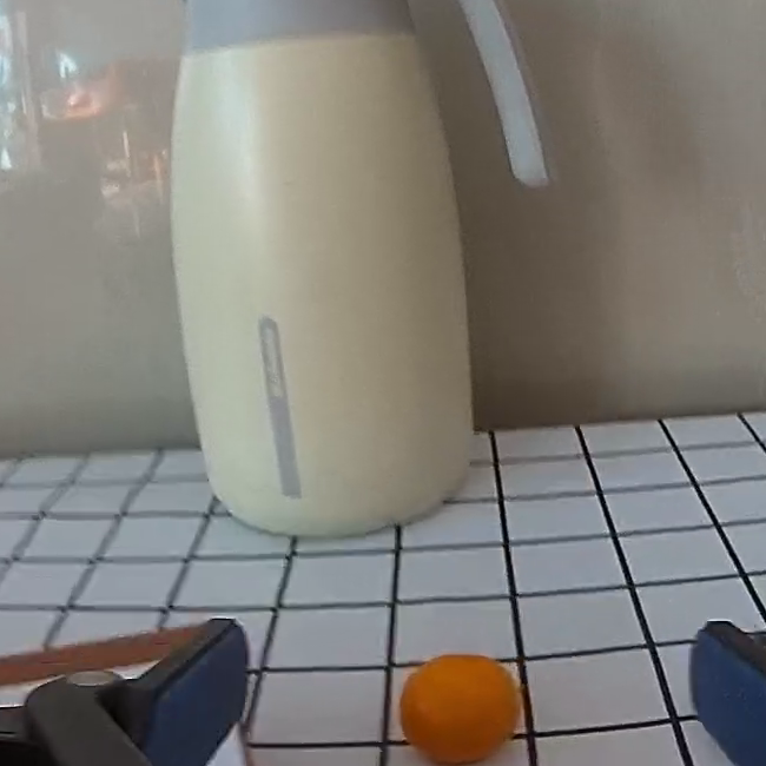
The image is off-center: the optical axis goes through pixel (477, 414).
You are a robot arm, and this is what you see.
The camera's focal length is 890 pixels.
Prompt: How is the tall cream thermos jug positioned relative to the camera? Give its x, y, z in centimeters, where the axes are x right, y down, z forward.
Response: (-6.4, -9.9, 33.7)

